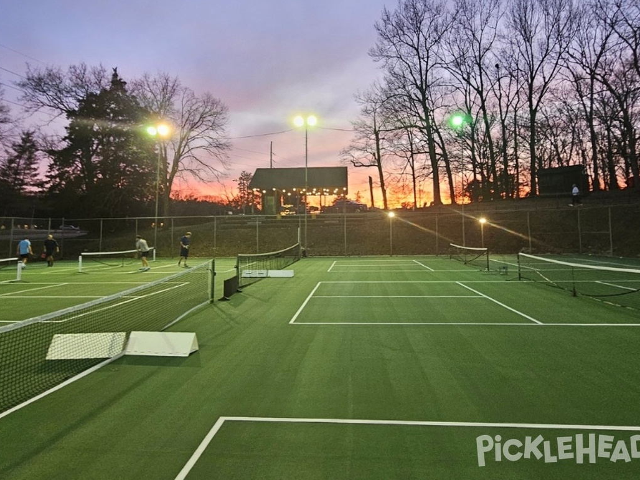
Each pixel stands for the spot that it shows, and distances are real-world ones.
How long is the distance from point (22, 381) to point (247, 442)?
359 cm

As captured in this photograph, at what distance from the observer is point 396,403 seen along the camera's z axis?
165 inches

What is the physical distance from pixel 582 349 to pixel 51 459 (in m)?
7.07

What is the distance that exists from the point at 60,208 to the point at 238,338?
42584 millimetres

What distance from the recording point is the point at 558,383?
465 centimetres

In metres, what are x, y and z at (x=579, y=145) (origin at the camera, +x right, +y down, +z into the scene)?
(31.88, -11.54, 45.81)

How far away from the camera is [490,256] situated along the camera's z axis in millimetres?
26740

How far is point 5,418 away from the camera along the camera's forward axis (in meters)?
3.94

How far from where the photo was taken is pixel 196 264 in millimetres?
25058

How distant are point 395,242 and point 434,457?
29.1 m

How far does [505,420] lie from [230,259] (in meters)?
27.4

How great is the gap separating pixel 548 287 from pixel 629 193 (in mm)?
26059

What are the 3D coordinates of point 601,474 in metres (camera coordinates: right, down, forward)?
(2.18, 1.81, 2.89)

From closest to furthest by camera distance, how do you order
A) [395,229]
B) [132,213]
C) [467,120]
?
1. [467,120]
2. [395,229]
3. [132,213]

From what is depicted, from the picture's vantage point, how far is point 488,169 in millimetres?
43295

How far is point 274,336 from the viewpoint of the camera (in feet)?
23.3

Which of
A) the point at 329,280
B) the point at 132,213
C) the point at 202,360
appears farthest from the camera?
the point at 132,213

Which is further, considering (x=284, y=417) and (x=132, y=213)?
(x=132, y=213)

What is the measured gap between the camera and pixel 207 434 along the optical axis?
141 inches

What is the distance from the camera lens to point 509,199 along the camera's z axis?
3822cm

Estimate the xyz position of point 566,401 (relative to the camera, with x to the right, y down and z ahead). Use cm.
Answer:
(274, 179, 415)

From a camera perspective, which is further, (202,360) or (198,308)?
(198,308)
